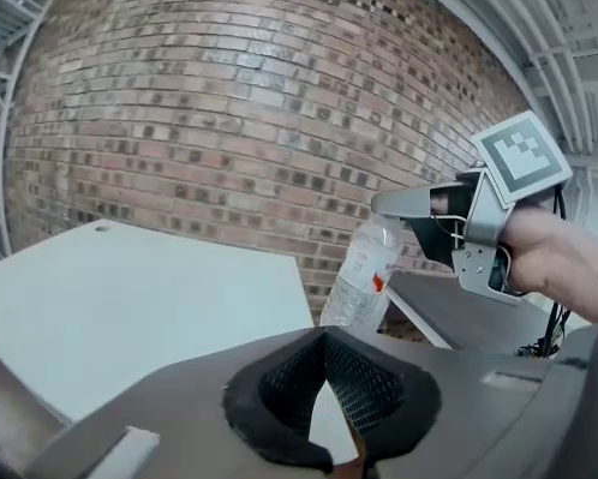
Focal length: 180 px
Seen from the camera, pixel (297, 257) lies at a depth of 27 inches.
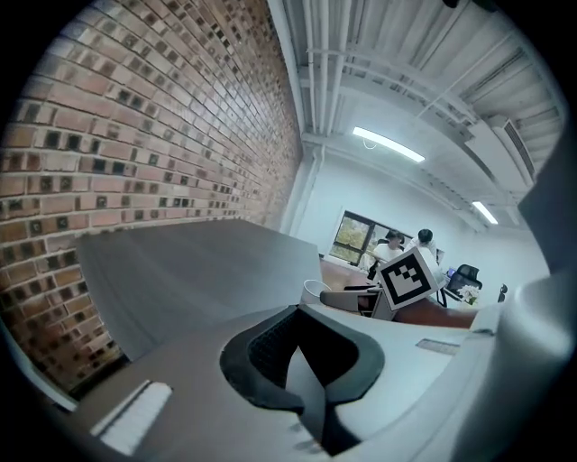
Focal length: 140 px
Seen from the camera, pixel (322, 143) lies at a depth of 90 inches.
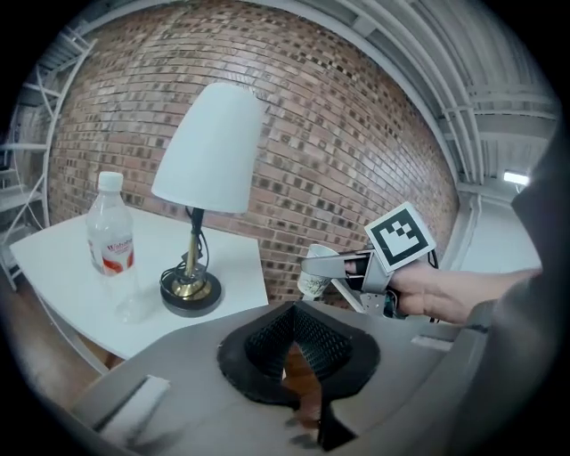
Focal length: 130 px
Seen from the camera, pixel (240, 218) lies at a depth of 25 inches.
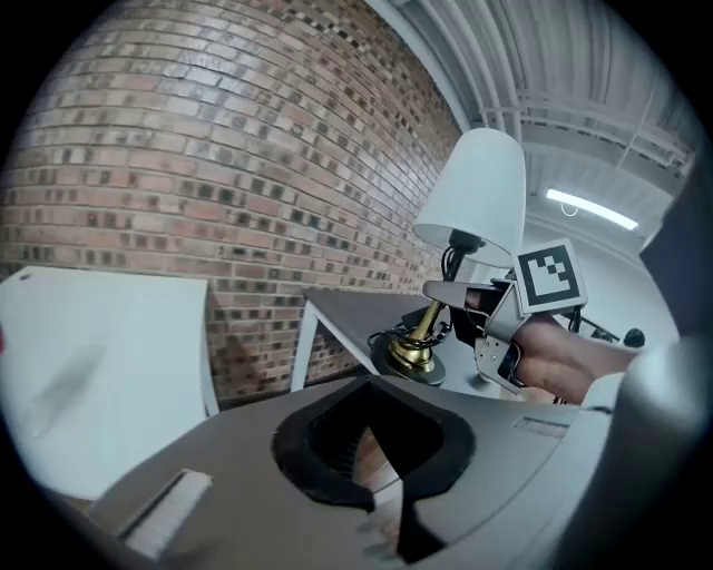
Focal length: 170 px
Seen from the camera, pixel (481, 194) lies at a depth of 6 inches.
